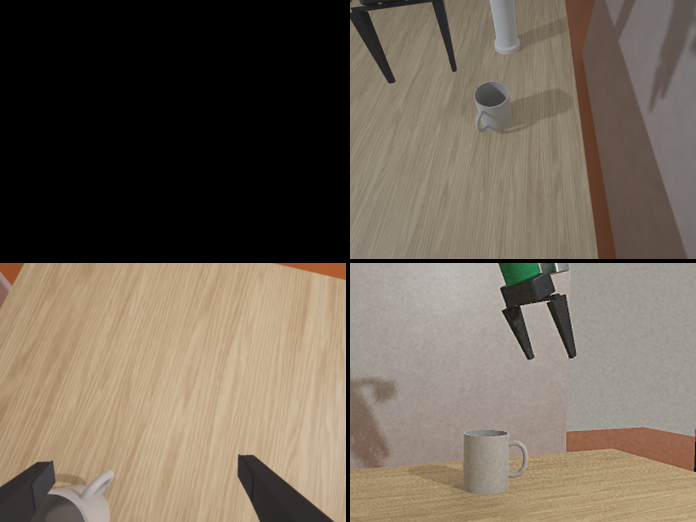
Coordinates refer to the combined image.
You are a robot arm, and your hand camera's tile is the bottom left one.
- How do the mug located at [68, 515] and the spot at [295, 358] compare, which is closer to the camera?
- The mug located at [68, 515].
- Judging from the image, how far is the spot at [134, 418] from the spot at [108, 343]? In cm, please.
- Approx. 12.8 centimetres.
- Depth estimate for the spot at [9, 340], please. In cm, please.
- Approx. 41.2 centimetres.
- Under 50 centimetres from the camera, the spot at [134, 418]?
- Yes.
